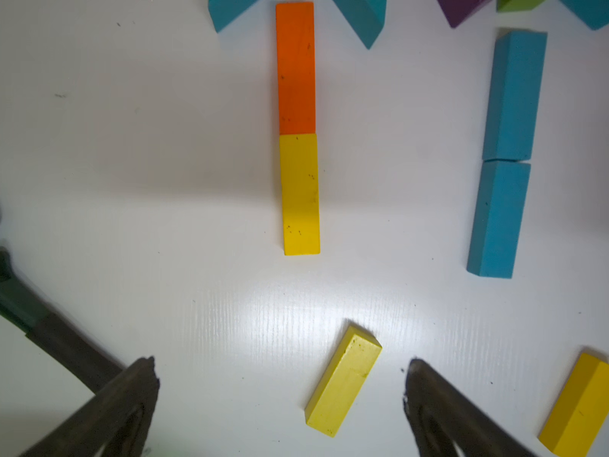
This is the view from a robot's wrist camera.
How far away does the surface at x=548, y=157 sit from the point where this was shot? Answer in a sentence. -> Looking through the camera, the surface at x=548, y=157 is about 23.9 cm away.
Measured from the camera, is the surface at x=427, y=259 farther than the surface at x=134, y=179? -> Yes
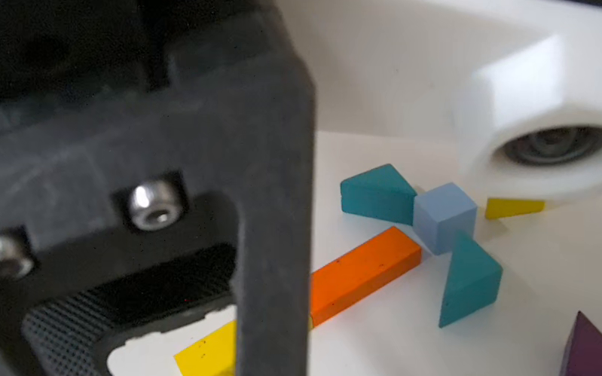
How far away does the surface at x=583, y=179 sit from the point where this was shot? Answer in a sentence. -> Looking through the camera, the surface at x=583, y=179 is about 11.7 cm away.
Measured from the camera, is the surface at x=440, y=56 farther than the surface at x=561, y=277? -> No
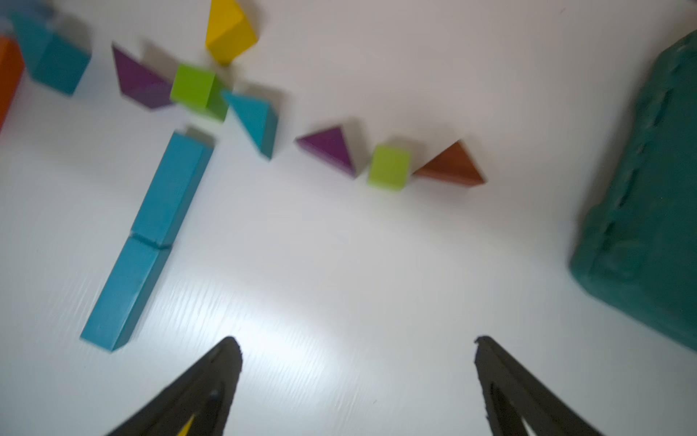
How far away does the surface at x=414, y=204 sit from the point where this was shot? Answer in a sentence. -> Looking through the camera, the surface at x=414, y=204 is about 23.7 cm away.
